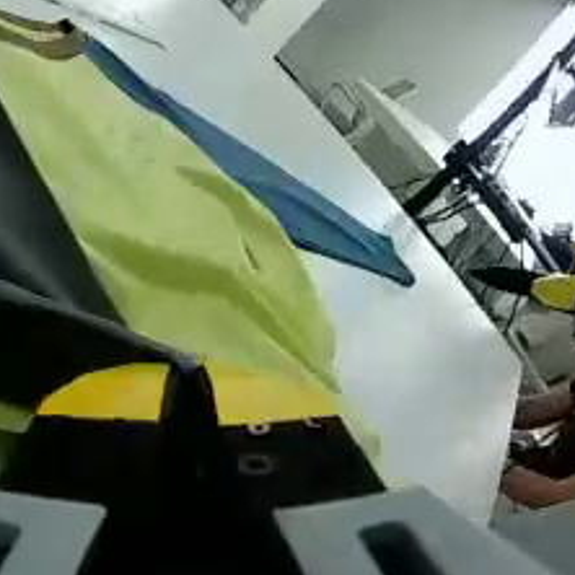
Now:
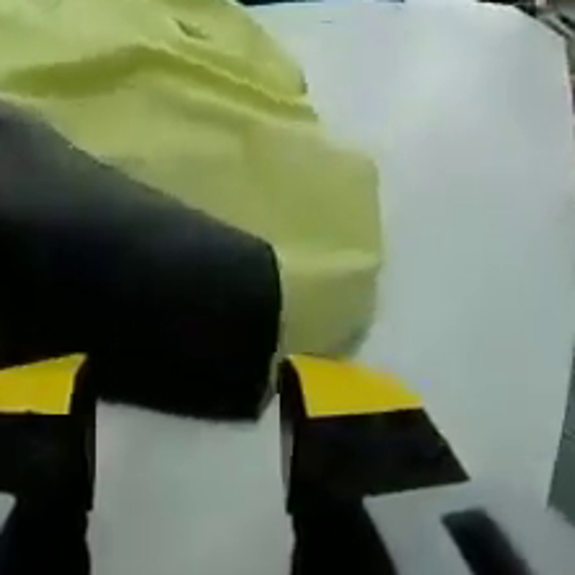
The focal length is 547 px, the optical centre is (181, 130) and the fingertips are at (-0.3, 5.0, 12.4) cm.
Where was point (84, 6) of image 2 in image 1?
[171, 186]
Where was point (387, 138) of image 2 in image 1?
[363, 416]
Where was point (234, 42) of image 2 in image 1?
[286, 288]
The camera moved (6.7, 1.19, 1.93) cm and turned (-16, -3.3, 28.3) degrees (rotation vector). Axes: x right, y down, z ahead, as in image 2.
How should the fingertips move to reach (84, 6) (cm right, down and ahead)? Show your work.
Same point in image 1: (171, 186)
Lens distortion: small
With the camera's turn undone = (171, 186) rotated by (16, 3.3, -28.3) degrees = (192, 28)
Parallax in x = 192 - 84 = 108 px
Pixels from centre = 192 - 181 = 11 px
Depth = (focal length * move right - pixels from centre * move ahead) / parallax = (547 * 6.7 - 11 * 1.93) / 108 = (3664.9 - 21.23) / 108 = 3643.67 / 108 = 33.7 cm
Right of the camera ~ -6.2 cm
Down from the camera ~ -7.8 cm
From the fingertips = (right, down, depth) - fingertips = (-6.2, -7.8, 33.7) - (-0.3, 5.0, 12.4) = (-5.9, -12.8, 21.3) cm
Is that point where the fingertips would close? no
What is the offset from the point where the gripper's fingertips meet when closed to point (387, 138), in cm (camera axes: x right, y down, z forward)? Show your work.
Same point in image 1: (363, 416)
Lens distortion: too large to triangulate
Depth ~ 30.4 cm
Right of the camera ~ 12.0 cm
Down from the camera ~ 0.5 cm
From the fingertips = (right, down, depth) - fingertips = (12.0, 0.5, 30.4) - (-0.3, 5.0, 12.4) = (12.3, -4.5, 18.0) cm
Is that point where the fingertips would close? no
